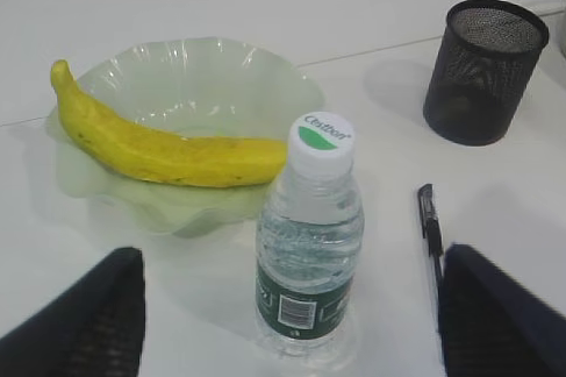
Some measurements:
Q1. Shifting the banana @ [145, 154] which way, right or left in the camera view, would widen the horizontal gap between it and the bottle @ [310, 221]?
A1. left

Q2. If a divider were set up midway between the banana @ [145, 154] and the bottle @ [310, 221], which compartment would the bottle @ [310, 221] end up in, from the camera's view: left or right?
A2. right

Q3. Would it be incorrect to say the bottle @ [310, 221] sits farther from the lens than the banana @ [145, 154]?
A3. yes

